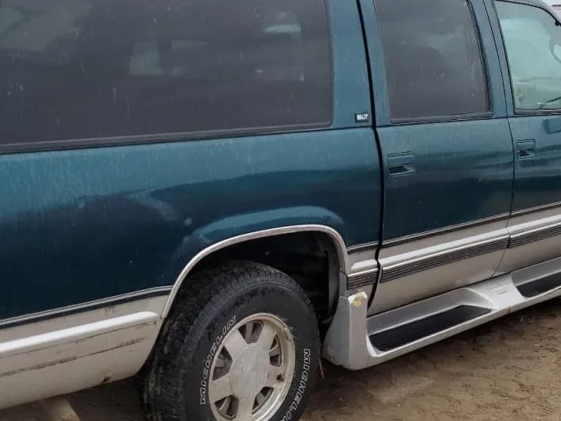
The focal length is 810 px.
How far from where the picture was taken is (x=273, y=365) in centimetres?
327

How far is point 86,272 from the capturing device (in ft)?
8.24

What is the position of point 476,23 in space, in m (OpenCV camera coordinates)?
(0.96, -0.93, 4.14)

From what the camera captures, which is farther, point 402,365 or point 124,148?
point 402,365

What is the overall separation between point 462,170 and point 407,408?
1.12 metres

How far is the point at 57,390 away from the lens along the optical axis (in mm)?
2596

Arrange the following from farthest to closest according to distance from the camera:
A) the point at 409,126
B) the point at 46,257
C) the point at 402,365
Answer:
the point at 402,365
the point at 409,126
the point at 46,257

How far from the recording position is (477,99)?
4.03m

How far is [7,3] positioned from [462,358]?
3131mm

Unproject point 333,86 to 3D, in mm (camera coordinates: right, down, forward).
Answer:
(213, -502, 3338)

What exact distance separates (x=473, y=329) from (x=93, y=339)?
2.97m

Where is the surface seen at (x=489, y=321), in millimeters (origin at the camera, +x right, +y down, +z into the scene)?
(1187, 632, 4825)

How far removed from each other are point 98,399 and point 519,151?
238 centimetres

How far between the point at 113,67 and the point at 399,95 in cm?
146

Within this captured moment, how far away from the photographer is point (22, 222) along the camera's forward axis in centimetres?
235

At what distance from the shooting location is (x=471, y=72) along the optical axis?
13.2 feet

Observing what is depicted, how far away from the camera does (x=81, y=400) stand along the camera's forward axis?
378cm

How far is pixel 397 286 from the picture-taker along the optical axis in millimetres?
3689

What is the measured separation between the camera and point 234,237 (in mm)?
2906

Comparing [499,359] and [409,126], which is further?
[499,359]

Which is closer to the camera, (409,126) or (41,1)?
(41,1)

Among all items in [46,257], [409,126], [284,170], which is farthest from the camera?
[409,126]

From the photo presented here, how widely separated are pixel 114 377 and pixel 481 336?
2.73m
